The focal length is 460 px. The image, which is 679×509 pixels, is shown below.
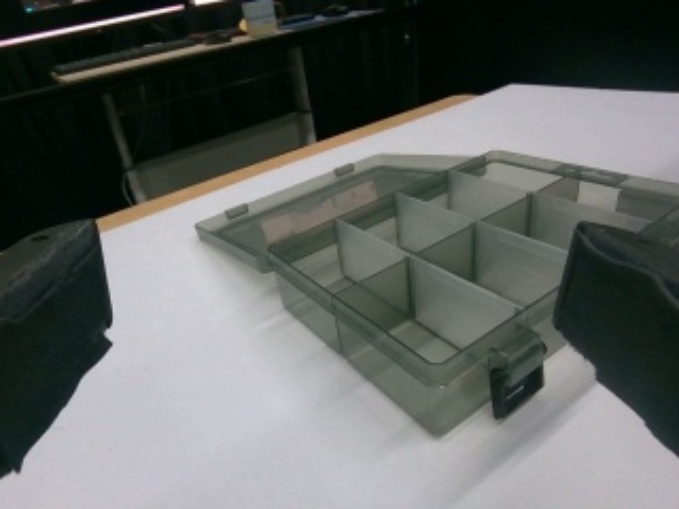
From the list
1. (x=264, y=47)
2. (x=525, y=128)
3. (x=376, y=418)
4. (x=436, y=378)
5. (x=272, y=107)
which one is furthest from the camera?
(x=272, y=107)

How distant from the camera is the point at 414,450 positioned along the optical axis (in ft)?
0.600

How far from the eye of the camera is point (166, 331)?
0.268 m

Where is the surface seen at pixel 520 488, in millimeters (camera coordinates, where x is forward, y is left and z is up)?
(166, -63, -82)

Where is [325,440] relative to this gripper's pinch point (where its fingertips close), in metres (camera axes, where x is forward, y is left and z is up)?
(0.078, 0.006, -0.071)

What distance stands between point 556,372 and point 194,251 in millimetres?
264

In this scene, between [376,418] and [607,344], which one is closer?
[607,344]

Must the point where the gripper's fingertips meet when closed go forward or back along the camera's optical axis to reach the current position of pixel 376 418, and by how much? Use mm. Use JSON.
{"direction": "forward", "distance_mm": 85}

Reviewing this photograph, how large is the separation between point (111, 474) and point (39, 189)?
1.669m

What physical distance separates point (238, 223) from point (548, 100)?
46.6 centimetres

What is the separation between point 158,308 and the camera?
0.290 m

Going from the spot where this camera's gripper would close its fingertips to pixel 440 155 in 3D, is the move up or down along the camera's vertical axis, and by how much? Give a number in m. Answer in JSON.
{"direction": "up", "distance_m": 0.104}

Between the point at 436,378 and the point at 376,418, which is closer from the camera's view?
the point at 436,378

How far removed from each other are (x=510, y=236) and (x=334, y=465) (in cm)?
14.0

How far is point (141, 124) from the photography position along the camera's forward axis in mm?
1576

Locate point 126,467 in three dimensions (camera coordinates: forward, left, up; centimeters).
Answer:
(18.6, 9.0, -9.0)

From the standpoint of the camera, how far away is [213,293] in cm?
30.1

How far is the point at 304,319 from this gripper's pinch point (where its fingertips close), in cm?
14.9

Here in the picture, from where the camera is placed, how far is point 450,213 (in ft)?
0.873

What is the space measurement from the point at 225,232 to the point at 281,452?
0.718 feet

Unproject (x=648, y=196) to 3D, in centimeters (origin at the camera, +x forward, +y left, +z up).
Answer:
(27.1, -17.1, 3.3)

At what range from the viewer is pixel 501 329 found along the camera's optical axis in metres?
0.178

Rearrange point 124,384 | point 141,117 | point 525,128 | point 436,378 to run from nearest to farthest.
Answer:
point 436,378
point 124,384
point 525,128
point 141,117

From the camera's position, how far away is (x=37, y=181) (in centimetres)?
149.9

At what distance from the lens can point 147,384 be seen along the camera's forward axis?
22.9 centimetres

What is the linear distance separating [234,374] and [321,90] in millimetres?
1706

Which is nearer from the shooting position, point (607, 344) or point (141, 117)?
point (607, 344)
